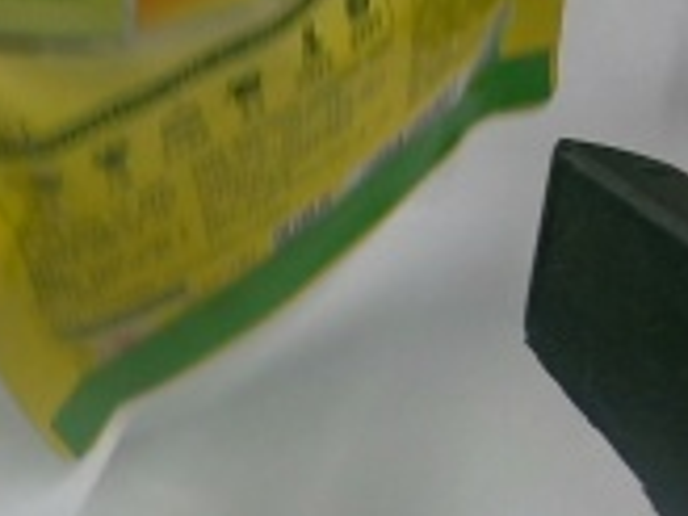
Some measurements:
How far from the camera would you say point (73, 413) is? A rough figure will do. Say it as you would aloud.
eighteen centimetres

Estimate the distance from the camera to point (270, 358). A rough figure will do. Say it as you would aloud.
twenty-two centimetres

Tell me the distance from the viewpoint to point (509, 23). A rough figure will do. Say it as you would aloud.
twenty centimetres

